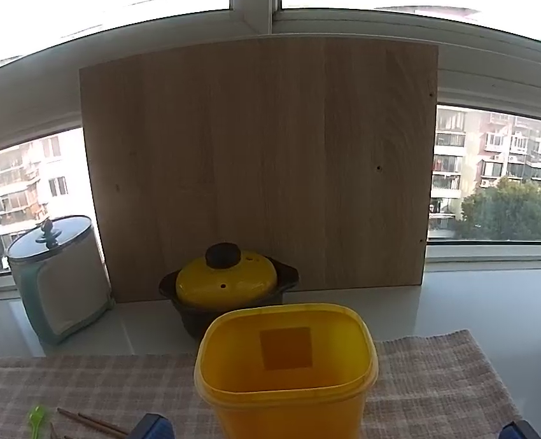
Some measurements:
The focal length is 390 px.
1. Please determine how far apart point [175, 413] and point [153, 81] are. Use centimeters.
46.3 centimeters
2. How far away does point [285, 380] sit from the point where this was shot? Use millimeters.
383 millimeters
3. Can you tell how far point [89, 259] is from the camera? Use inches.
23.7 inches
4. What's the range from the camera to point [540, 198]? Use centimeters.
69.6 centimeters
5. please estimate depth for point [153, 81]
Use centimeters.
55.7 centimeters
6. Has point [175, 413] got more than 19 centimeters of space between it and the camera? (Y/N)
Y
